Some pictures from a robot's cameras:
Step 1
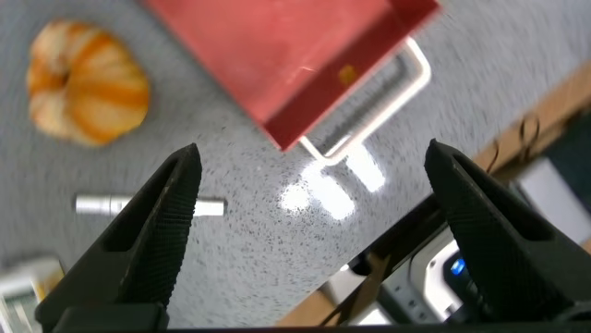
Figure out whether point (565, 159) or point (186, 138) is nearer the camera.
The closer one is point (186, 138).
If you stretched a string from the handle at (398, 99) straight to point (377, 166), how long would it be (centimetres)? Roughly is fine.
Around 8 centimetres, point to point.
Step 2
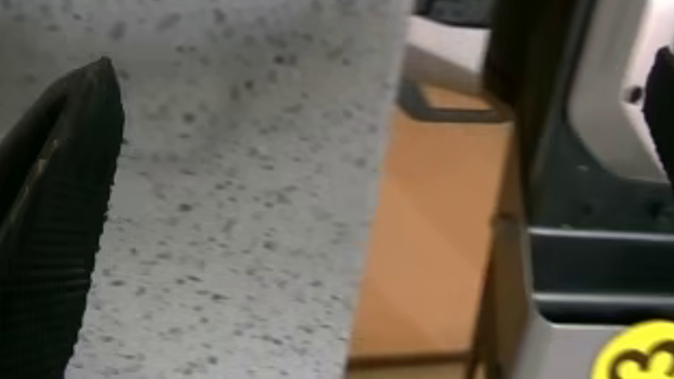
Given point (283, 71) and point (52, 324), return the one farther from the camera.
The more distant is point (283, 71).
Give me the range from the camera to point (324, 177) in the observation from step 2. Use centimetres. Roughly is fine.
It's roughly 21 centimetres from the lens.
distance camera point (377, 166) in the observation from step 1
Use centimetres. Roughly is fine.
Point (377, 166) in the observation from step 1 sits about 35 centimetres away.
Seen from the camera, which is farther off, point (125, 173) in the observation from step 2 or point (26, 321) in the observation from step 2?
I think point (125, 173) in the observation from step 2.
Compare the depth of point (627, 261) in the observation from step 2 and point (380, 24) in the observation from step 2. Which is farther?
Point (627, 261) in the observation from step 2 is the farther one.
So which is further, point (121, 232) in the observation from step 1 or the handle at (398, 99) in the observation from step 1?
The handle at (398, 99) in the observation from step 1, by depth.
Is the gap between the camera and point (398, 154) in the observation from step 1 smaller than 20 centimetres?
No
